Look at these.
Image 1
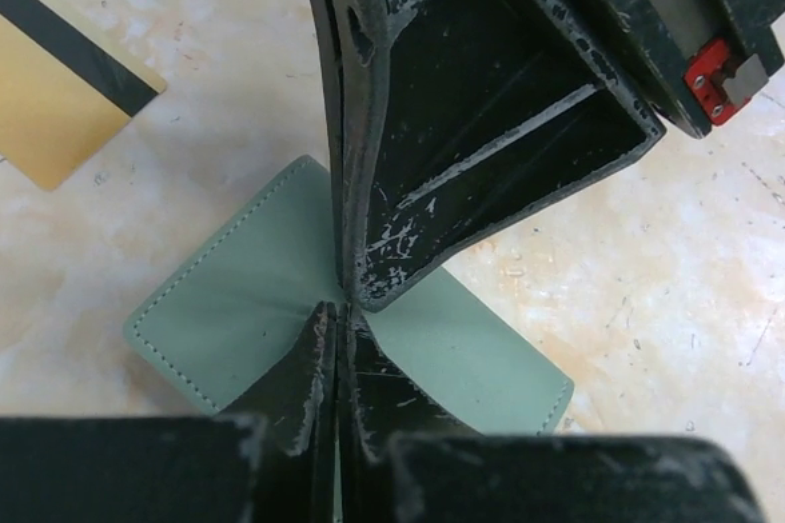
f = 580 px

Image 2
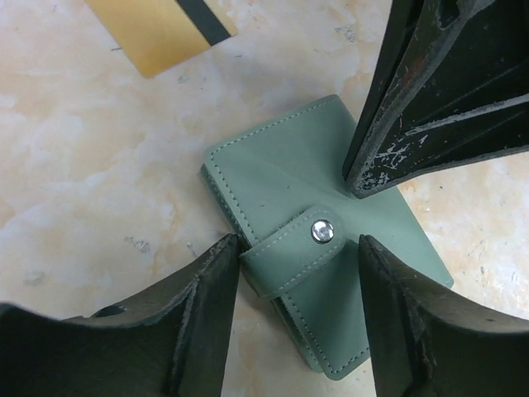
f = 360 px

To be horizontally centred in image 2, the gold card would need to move right.
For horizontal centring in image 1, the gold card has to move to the right.
